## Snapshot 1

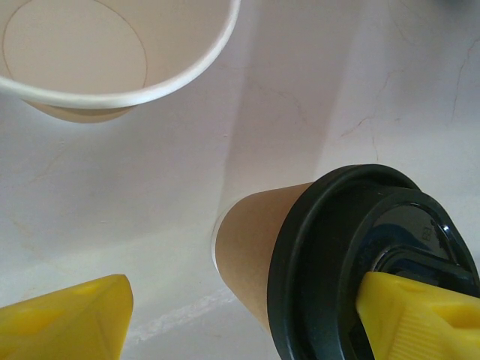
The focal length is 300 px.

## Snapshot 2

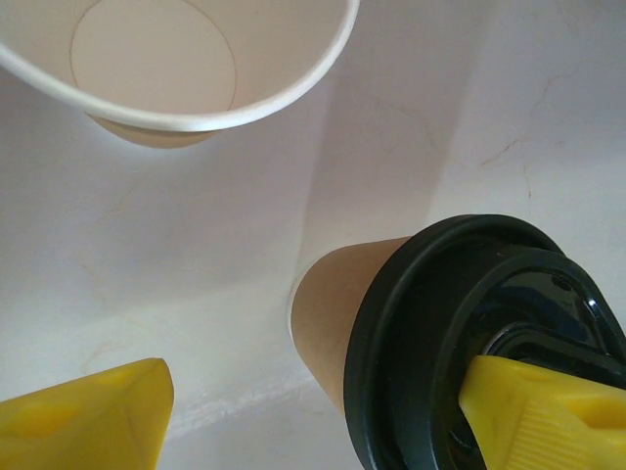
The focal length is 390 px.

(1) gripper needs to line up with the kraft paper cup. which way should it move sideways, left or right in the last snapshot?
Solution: left
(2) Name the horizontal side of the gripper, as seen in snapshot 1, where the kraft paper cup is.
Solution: left
